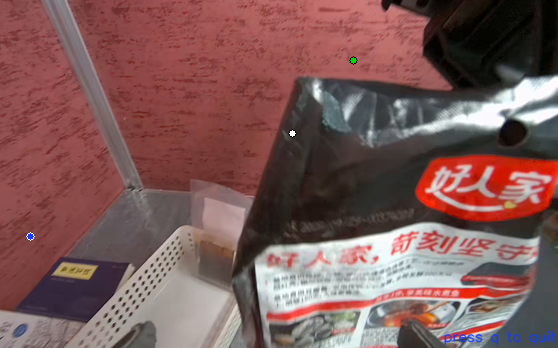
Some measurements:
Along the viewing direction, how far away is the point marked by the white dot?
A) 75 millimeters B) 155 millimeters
A
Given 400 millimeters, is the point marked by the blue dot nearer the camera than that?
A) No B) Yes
A
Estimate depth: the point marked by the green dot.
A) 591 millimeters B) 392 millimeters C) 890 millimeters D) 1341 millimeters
A
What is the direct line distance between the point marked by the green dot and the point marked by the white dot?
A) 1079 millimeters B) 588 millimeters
B
